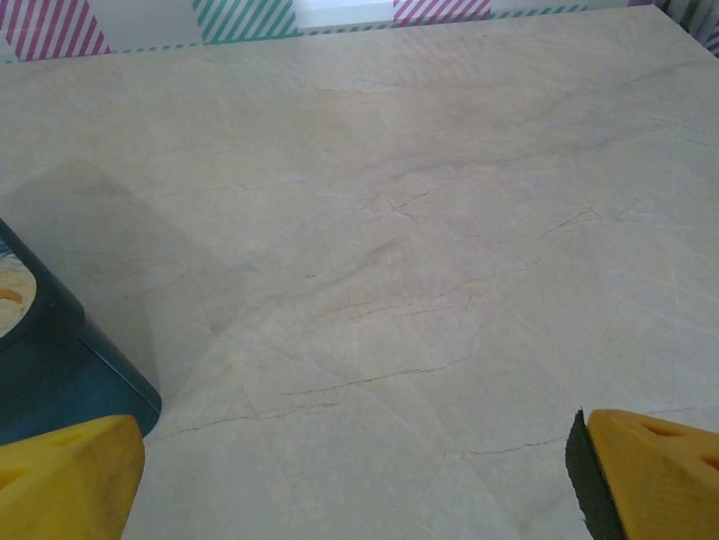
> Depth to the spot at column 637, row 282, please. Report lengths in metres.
0.192 m
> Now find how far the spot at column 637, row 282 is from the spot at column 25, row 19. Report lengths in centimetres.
50.2 cm
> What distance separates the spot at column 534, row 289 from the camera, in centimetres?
19.4 cm
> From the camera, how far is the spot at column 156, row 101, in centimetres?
32.0 cm
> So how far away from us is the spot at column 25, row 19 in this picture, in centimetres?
38.0 cm
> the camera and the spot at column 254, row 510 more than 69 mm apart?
yes
